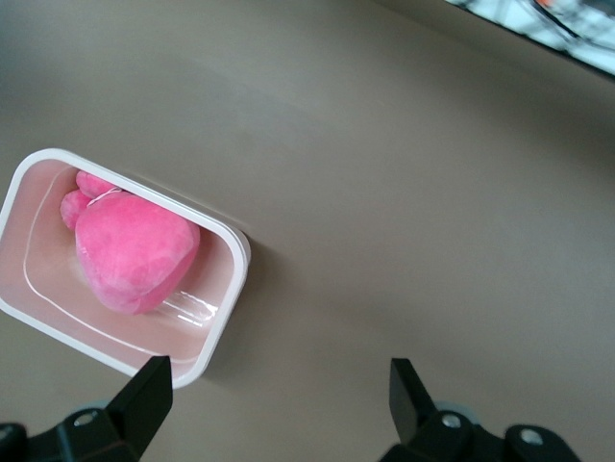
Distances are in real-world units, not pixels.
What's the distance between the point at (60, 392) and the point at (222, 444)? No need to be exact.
31cm
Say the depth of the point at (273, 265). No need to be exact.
60cm
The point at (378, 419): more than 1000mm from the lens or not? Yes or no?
no
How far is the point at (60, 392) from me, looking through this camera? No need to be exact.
66cm
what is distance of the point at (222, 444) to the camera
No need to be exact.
64cm
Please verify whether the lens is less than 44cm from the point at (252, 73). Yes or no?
no
